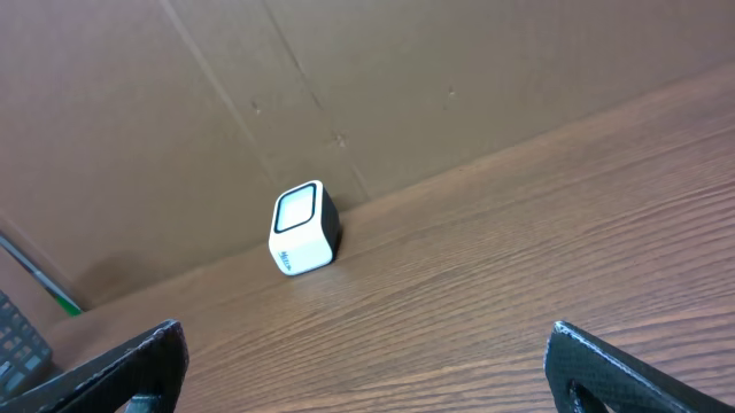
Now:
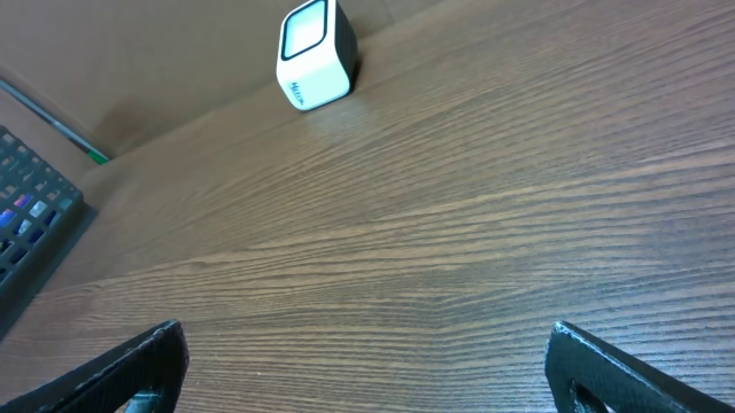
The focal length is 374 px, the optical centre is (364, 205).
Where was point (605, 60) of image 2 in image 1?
[533, 251]
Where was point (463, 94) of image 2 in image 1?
[428, 271]
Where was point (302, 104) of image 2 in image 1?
[289, 270]
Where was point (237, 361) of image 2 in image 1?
out of view
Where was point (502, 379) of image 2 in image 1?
out of view
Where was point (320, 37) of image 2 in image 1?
[309, 216]
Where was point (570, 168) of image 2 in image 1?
[515, 344]
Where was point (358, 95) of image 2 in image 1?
[340, 264]
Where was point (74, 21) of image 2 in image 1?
[90, 188]
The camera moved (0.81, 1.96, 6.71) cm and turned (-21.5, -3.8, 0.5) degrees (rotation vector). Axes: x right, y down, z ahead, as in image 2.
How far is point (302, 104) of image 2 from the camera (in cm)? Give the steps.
In image 1: (289, 270)
Lens distortion: small
With the camera's turn undone = (289, 270) rotated by (21.5, 3.8, -0.5) degrees = (314, 129)
Disparity in y = 129 - 104 = 25 px
Pixels from centre = 129 - 205 = -76 px
Depth = (focal length × move down - pixels from centre × move ahead) / disparity = (374 × 1.96 - (-76) × 6.71) / 25 = (733.04 - (-509.96)) / 25 = 1243 / 25 = 49.7 cm
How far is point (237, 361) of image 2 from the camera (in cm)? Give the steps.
In image 1: out of view, so can't triangulate
Depth by eye ≈ 27.3 cm
